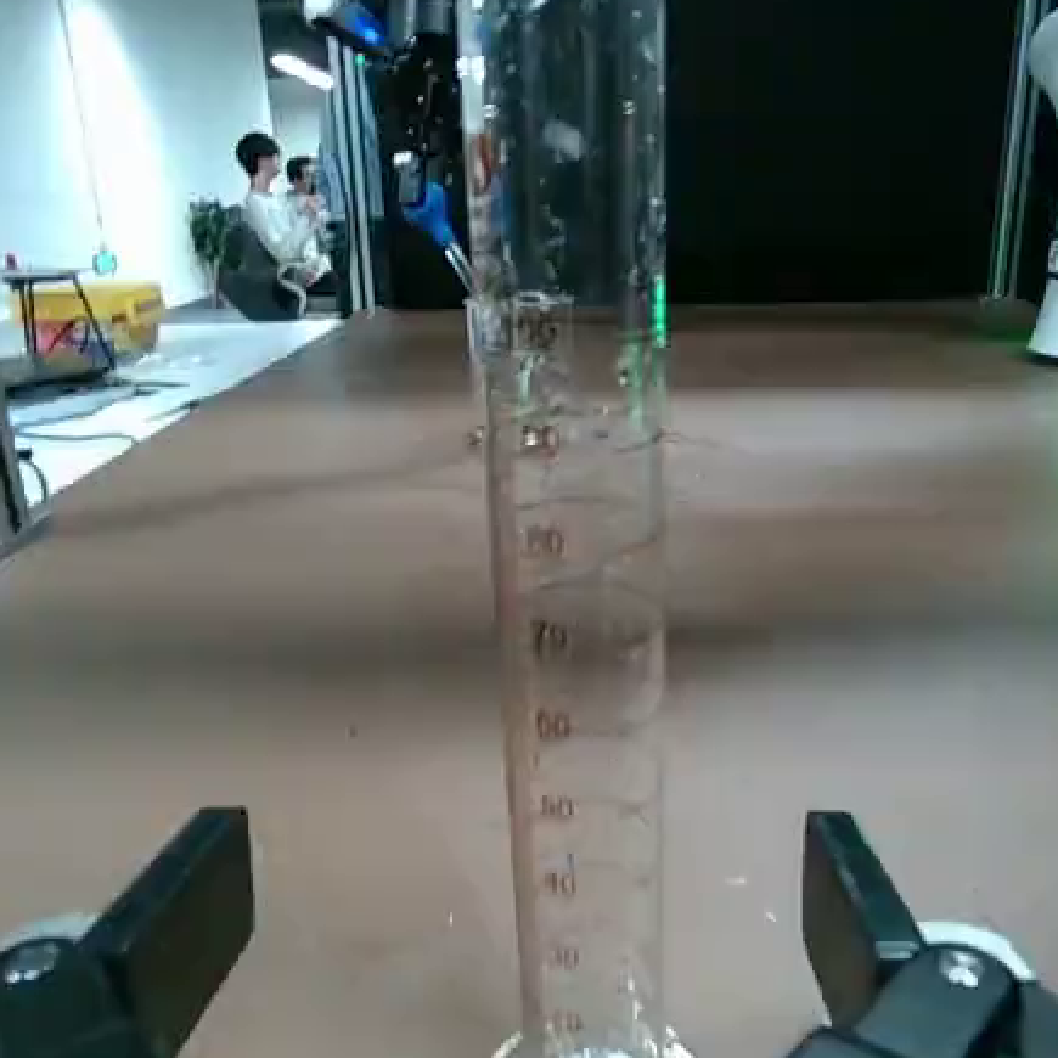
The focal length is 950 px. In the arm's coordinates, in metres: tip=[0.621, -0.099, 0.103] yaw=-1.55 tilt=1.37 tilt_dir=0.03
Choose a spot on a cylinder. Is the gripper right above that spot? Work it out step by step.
Cylinder: pixel (587, 650)
Going straight down, the gripper lands at: (533, 822)
Error right in the picture ≈ 0.010 m
Error up in the picture ≈ 0.009 m
Picture right, in the arm's axes = (cos(yaw), sin(yaw)) = (cos(-1.55), sin(-1.55)) = (0.021, -1.000)
Picture up, in the arm's axes = (-sin(yaw), cos(yaw)) = (1.000, 0.021)
Move = error right * picture right + error up * picture up = 0.010 * (0.021, -1.000) + 0.009 * (1.000, 0.021) = (0.009, -0.010) m
Goal = tip + move = (0.621, -0.099) + (0.009, -0.010) = (0.630, -0.109) m
Distance to move = sqrt(0.009^2 + (-0.010)^2) = 0.013 m
Lined up (within 0.02 m)? 0.013 < 0.02, so yes
